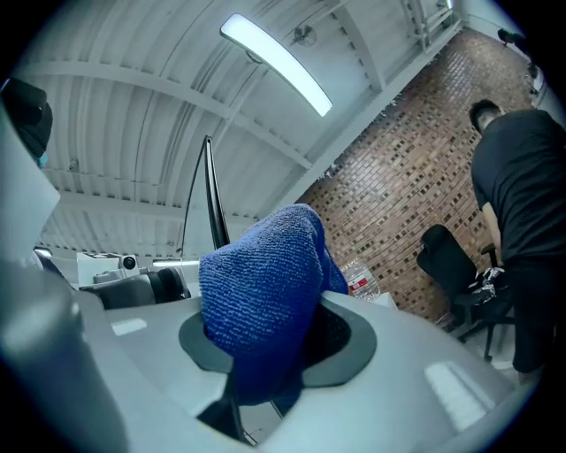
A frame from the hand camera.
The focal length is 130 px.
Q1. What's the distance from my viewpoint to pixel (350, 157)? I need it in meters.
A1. About 1.461 meters from the camera.

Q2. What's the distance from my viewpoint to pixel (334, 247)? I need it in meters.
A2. About 1.503 meters from the camera.

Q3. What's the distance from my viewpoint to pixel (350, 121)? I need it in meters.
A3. About 1.467 meters from the camera.

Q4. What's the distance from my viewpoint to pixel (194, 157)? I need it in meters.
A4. About 1.266 meters from the camera.

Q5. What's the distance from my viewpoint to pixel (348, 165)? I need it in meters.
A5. About 1.474 meters from the camera.

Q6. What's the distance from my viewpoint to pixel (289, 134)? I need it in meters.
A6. About 1.526 meters from the camera.

